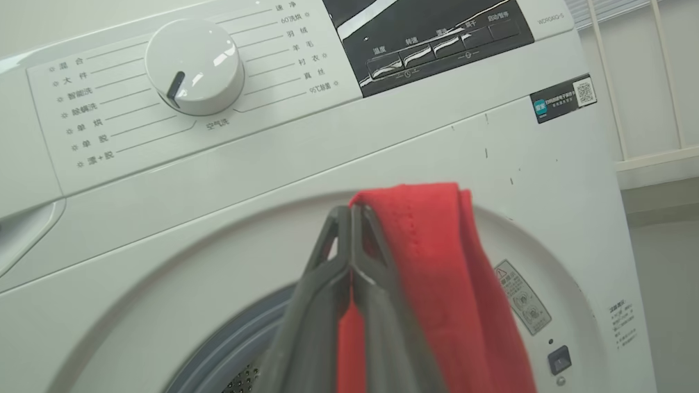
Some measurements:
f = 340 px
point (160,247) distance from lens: 21.8 cm.
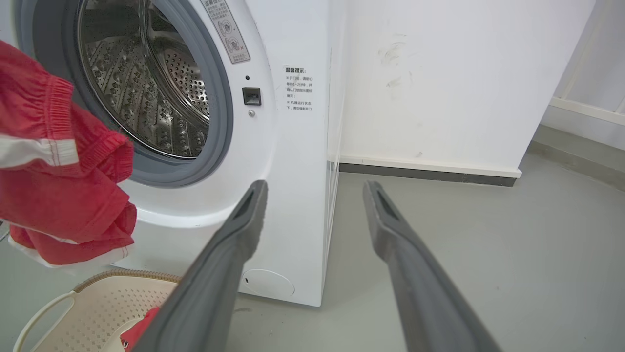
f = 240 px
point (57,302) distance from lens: 38.9 cm.
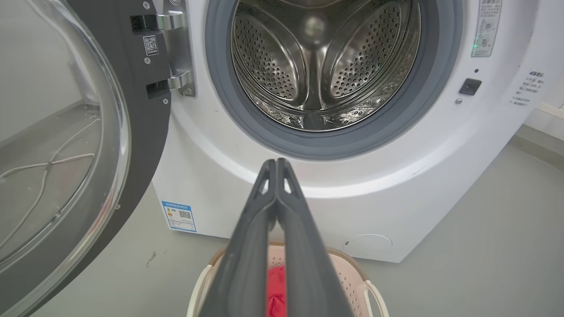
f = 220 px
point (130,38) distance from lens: 22.6 cm.
